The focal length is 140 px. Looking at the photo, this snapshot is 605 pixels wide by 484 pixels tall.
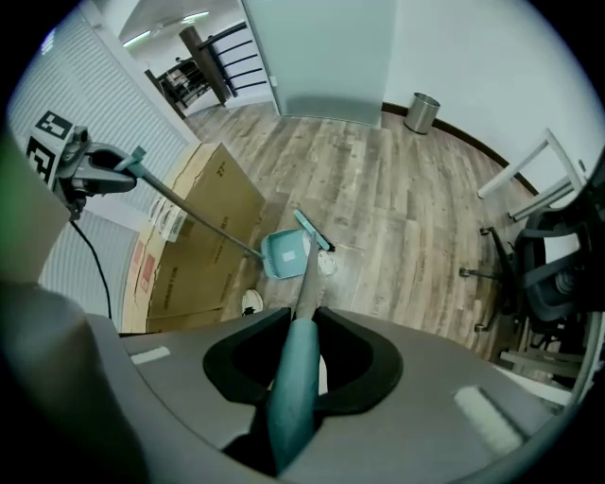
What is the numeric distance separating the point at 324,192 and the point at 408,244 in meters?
0.549

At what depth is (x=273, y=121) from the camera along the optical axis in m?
1.098

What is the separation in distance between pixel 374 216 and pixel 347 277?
358 mm

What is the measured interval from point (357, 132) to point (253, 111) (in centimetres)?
121.6

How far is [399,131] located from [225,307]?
1777 mm

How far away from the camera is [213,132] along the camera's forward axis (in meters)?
1.245

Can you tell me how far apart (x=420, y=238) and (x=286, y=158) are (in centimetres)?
98.7

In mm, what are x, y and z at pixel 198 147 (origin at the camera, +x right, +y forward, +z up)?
(-439, 437, 371)

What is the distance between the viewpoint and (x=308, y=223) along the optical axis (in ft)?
2.241

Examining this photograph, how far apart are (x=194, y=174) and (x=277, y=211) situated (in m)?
0.481

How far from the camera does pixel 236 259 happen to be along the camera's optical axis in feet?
2.344

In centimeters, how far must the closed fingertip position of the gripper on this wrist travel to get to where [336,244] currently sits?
63.1

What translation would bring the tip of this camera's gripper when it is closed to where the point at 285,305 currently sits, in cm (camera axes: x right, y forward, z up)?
(-9.7, 56.0, -28.0)

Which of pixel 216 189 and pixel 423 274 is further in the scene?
pixel 423 274

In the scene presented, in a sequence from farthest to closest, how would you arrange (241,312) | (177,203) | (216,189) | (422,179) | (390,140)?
1. (390,140)
2. (422,179)
3. (241,312)
4. (216,189)
5. (177,203)

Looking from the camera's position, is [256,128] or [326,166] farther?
[256,128]

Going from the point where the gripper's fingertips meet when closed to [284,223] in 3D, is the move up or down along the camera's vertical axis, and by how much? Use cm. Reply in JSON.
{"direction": "up", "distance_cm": 14.0}

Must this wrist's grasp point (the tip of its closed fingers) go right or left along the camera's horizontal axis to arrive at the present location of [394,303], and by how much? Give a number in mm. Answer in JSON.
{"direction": "right", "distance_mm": 439}

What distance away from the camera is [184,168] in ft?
1.364

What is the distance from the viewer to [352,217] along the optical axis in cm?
74.1

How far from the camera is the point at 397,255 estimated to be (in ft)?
2.143

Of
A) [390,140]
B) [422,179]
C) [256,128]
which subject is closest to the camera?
[422,179]

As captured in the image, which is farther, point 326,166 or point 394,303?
point 326,166

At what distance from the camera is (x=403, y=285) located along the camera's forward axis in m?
0.610

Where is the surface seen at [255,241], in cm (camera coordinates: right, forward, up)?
(-28.6, 78.4, -1.4)

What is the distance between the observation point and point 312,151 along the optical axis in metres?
0.912

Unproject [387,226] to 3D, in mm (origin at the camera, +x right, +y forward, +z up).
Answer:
(435, 701, 68)
